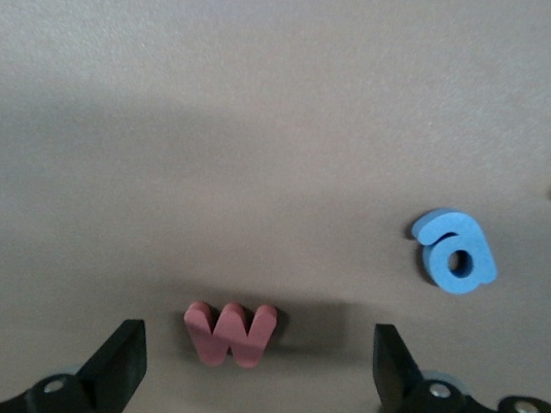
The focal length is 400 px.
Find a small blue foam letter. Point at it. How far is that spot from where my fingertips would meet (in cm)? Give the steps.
Where the fingertips would meet: at (260, 343), depth: about 16.4 cm
Small blue foam letter: at (448, 232), depth: about 15.0 cm
Ahead = object depth - fingertip depth = 15.0 - 16.4 = -1.4 cm
Right of the fingertips: about 7.2 cm
Down from the fingertips: about -4.7 cm
Distance = sqrt(ahead^2 + right^2 + down^2) = sqrt((-1.4)^2 + 7.2^2 + (-4.7)^2) = 8.7 cm
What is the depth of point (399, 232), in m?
0.158
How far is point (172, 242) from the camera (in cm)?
15.9
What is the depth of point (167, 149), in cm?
15.2
